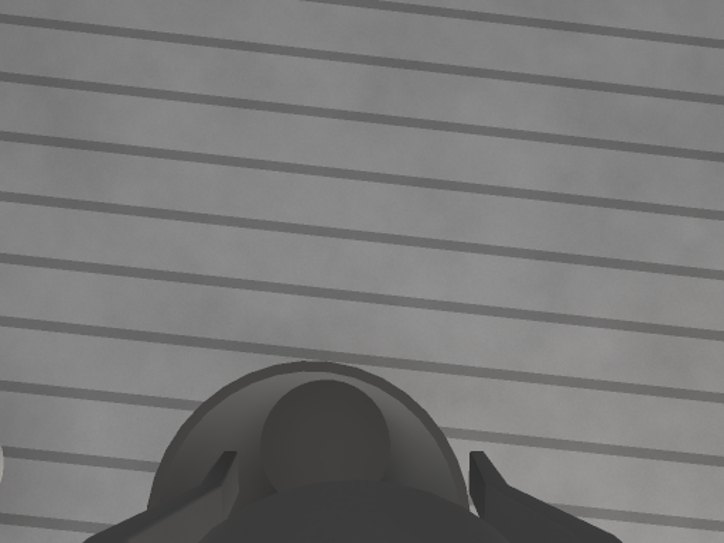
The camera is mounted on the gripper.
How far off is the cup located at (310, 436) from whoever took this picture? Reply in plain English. Roughly 20.8 cm from the viewpoint.
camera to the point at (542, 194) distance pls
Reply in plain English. That's 22.3 cm.
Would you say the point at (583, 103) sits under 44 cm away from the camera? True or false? True.
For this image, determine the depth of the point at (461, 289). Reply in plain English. 21.9 cm, roughly.
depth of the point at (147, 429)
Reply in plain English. It's 21.1 cm away.
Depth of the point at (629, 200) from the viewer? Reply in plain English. Approximately 22.4 cm.
